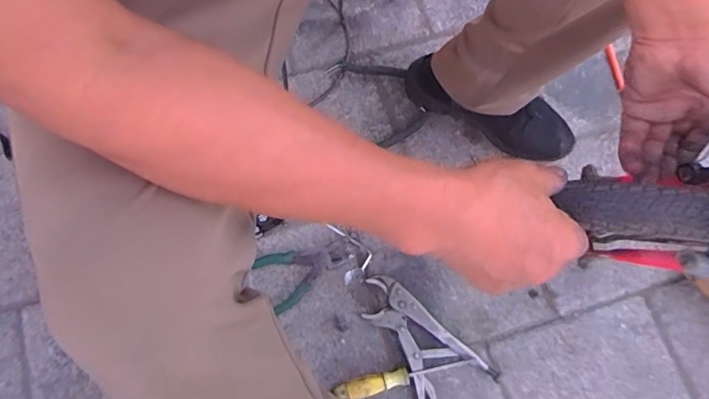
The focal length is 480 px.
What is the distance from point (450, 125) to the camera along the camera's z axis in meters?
0.810

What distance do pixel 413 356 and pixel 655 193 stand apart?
0.396 metres

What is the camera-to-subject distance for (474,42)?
0.651m

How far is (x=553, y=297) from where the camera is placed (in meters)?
0.739

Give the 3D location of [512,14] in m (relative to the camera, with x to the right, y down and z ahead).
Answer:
(0.189, -0.223, 0.582)

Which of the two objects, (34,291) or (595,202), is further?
(34,291)

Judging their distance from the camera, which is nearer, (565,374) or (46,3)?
(46,3)

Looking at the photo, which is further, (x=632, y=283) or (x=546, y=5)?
(x=632, y=283)

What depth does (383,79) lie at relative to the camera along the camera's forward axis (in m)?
0.817

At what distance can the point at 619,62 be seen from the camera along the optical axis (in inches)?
32.87

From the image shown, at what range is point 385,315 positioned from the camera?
0.704 meters

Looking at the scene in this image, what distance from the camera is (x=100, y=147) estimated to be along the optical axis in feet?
0.811

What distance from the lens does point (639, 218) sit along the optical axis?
393 millimetres

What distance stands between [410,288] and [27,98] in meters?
0.581

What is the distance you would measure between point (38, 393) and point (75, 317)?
19.22 inches

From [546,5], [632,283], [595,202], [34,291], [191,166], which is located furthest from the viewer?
[632,283]

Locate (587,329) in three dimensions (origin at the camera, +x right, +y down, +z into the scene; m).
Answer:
(0.335, 0.187, 0.728)

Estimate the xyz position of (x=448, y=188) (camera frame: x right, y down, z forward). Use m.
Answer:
(0.060, -0.008, 0.316)

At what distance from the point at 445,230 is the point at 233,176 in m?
0.140

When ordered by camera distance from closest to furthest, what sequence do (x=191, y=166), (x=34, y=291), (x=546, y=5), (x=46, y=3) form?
(x=46, y=3) < (x=191, y=166) < (x=546, y=5) < (x=34, y=291)

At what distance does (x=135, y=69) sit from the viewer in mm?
238

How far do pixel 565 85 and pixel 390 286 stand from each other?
1.508ft
